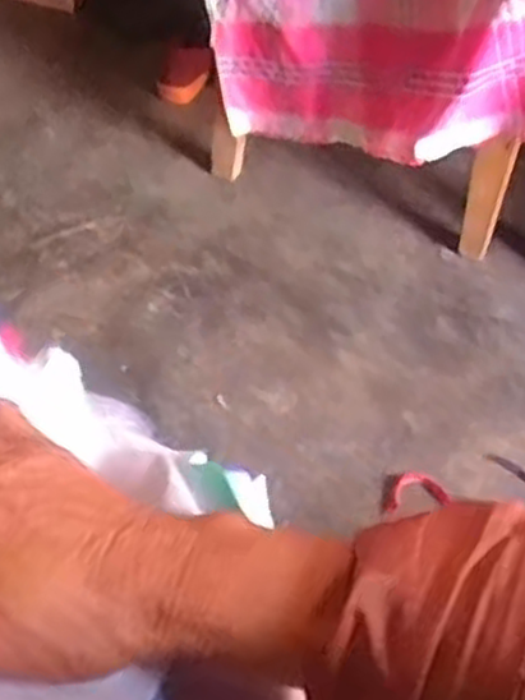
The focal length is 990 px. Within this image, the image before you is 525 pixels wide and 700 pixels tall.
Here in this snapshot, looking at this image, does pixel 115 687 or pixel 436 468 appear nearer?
pixel 115 687

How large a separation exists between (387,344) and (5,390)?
0.768 m

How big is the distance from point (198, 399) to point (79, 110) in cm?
53.1

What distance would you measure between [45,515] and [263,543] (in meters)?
0.073

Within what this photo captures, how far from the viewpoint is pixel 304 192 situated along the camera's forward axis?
4.252 feet

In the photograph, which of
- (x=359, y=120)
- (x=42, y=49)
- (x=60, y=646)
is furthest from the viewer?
(x=42, y=49)

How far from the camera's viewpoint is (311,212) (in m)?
1.282

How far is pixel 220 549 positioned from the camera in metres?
0.340

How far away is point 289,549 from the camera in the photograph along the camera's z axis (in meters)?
0.337

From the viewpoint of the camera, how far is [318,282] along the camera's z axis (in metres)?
1.212

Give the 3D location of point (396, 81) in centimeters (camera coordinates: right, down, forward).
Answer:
(14.6, -29.3, 105.7)

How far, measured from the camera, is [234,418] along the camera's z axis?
3.383ft

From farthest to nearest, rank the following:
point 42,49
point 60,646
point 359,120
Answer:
point 42,49 → point 359,120 → point 60,646

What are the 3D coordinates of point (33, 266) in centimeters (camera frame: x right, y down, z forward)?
(-26.5, -9.8, 114.5)

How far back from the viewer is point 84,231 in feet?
3.919

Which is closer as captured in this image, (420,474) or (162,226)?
(420,474)

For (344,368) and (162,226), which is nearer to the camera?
(344,368)

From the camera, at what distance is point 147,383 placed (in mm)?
1069

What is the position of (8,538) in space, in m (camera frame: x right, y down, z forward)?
(-0.081, 0.059, 0.321)

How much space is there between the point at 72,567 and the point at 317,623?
0.079 m

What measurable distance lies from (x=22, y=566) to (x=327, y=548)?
9.8cm

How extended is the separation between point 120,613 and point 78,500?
44 mm

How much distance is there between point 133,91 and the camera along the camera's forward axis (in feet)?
4.495
